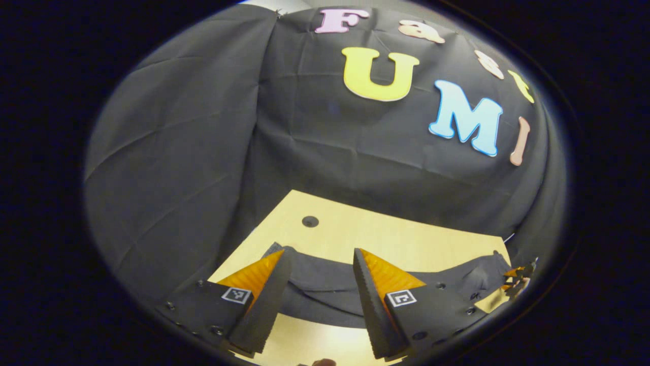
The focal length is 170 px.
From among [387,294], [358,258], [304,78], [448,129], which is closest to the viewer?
[387,294]

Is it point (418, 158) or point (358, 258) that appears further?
point (418, 158)

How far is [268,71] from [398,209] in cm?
133.4

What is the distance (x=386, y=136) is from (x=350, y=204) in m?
0.508

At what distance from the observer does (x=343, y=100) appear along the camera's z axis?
0.747 meters

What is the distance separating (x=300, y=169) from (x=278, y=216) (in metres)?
0.521

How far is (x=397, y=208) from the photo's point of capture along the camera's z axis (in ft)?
2.941

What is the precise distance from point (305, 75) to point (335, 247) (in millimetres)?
1015

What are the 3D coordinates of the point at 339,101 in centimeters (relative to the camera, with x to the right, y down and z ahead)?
(8.4, -51.4, 75.8)

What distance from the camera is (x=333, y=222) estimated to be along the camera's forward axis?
0.652 metres

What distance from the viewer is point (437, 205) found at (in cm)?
78.5

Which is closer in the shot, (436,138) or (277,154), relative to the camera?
(436,138)

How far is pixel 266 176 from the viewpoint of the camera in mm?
1272

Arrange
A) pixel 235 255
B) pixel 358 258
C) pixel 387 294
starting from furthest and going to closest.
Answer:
pixel 235 255 > pixel 358 258 > pixel 387 294

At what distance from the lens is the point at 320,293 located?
1.144 feet

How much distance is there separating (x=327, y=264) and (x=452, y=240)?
630mm

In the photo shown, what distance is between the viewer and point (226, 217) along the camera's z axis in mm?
1106

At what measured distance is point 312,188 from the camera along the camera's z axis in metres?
1.093

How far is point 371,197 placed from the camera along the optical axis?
93.3 cm

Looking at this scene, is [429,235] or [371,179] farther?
[371,179]

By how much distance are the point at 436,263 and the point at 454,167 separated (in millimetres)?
558

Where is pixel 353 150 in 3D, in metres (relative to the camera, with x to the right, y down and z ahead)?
(0.160, -0.222, 0.856)

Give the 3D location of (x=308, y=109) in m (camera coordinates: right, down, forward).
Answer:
(-0.093, -0.512, 0.851)
